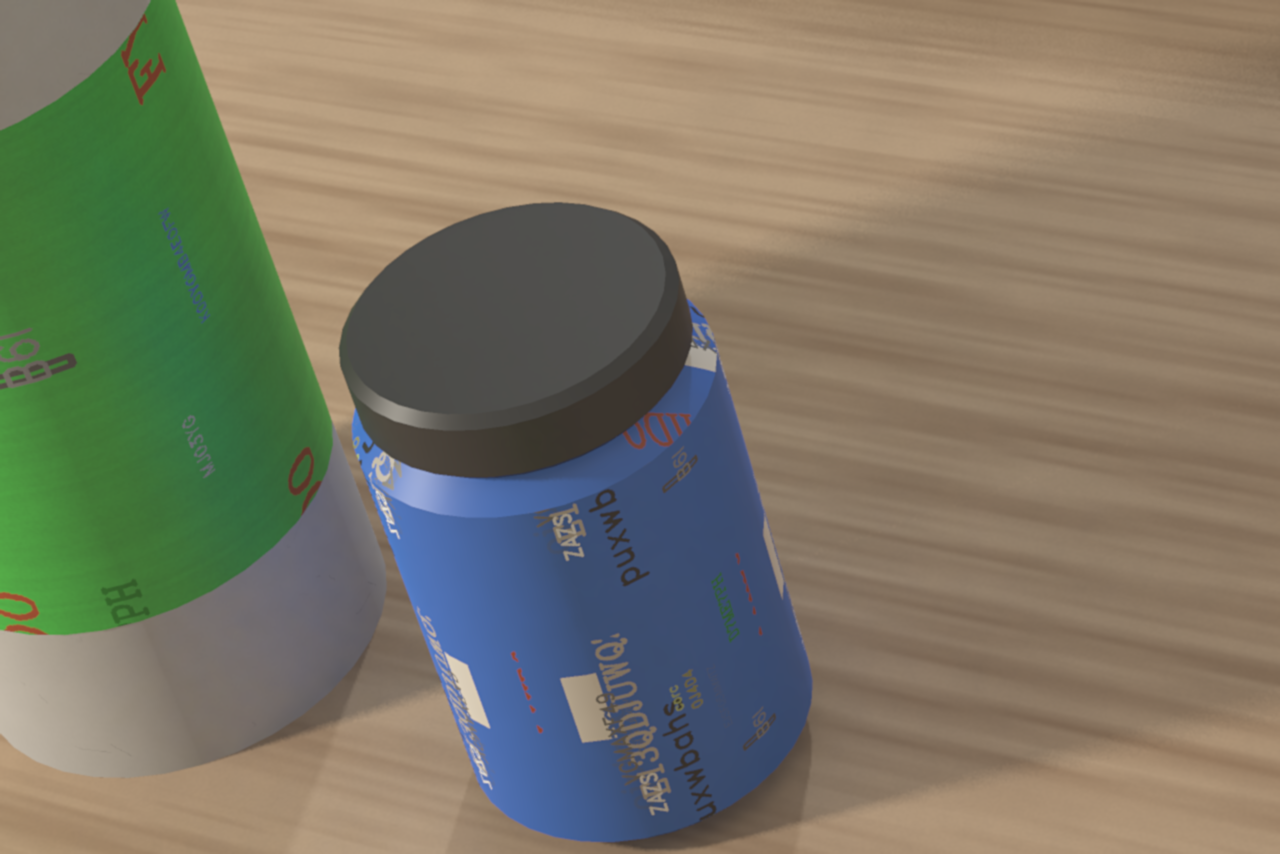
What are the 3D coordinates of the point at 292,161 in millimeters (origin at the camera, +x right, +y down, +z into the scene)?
(-83, -63, 988)

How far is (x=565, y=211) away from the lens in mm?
758

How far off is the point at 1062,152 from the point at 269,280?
0.202m

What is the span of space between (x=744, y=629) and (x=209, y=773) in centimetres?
12.8

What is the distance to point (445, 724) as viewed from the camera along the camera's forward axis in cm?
82.5

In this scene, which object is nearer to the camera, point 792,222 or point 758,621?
point 758,621

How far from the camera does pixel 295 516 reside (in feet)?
2.686

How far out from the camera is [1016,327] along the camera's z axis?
34.51 inches

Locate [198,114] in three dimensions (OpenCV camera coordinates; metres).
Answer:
(-0.083, -0.058, 0.778)

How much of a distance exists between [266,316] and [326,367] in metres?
0.120

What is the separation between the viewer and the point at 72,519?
0.790 m

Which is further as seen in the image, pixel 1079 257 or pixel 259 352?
pixel 1079 257

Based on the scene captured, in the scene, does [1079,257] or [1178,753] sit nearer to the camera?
[1178,753]

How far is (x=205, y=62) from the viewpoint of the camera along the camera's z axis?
3.380ft

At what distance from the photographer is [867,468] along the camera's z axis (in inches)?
33.59

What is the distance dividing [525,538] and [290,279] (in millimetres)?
235

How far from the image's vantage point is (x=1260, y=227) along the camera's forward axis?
0.882 meters

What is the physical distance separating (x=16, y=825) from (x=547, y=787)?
0.402 feet

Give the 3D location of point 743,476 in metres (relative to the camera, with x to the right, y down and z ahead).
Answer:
(0.019, 0.009, 0.759)

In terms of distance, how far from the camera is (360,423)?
75.4 centimetres

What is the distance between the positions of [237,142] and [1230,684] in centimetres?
32.3
